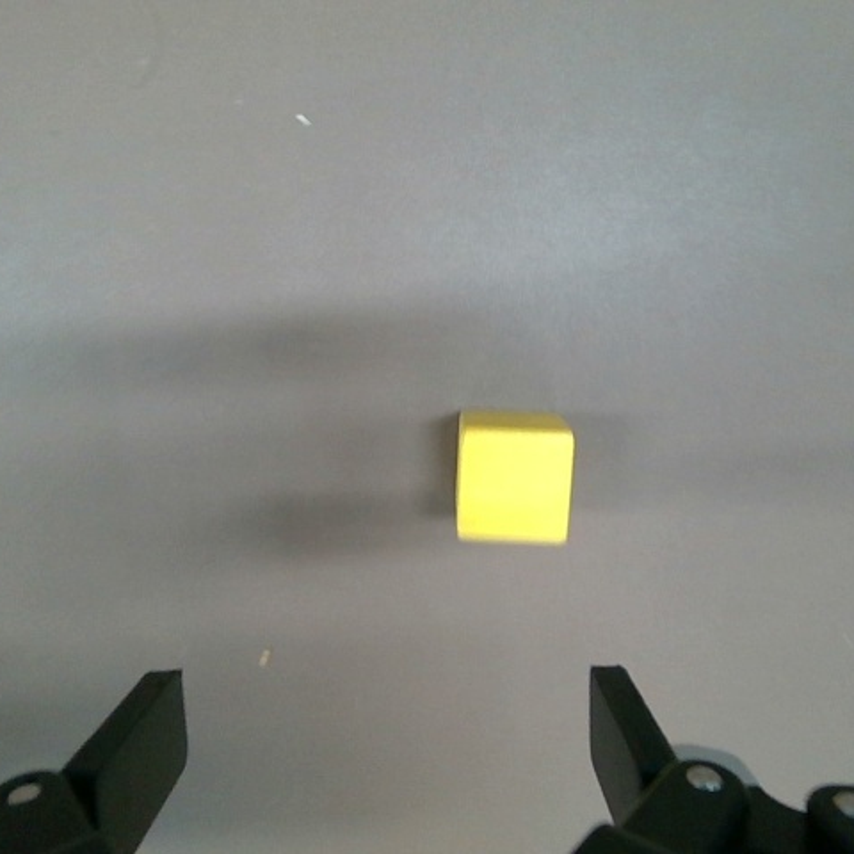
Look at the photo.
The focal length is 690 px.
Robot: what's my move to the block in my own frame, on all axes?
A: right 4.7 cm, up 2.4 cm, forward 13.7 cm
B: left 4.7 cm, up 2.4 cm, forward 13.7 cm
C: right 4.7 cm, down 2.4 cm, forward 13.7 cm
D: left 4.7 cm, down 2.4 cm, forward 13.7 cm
A
